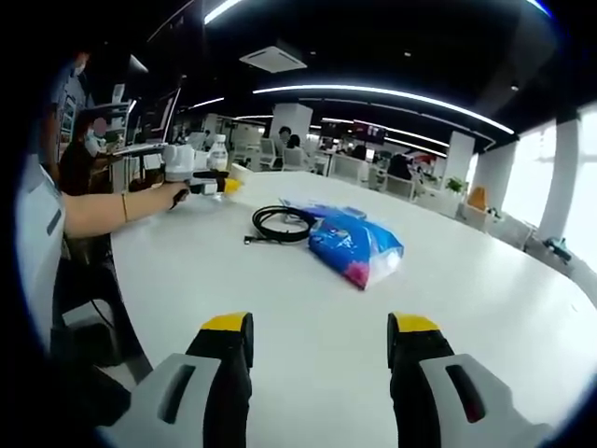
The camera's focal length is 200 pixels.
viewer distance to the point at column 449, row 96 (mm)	2755
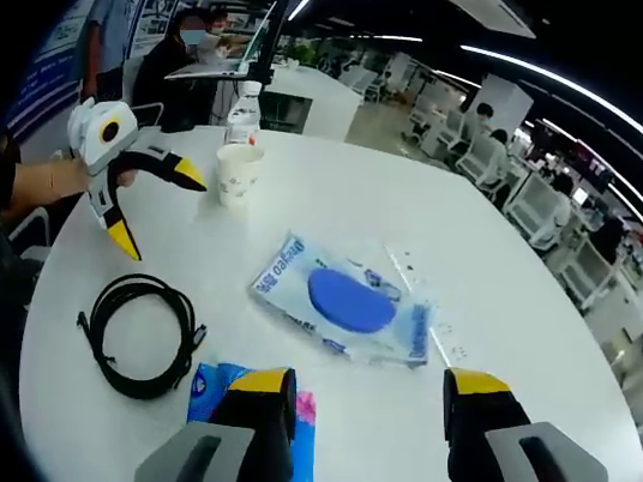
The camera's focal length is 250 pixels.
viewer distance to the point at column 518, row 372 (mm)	266
